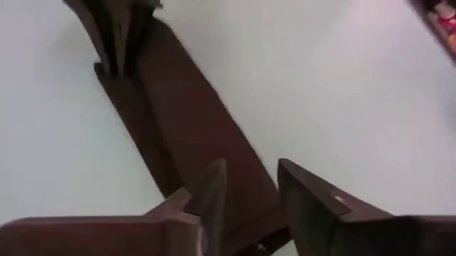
Straight-line distance, gripper fingertips to the towel at 192,135? Answer in millimetres.
Answer: 112 mm
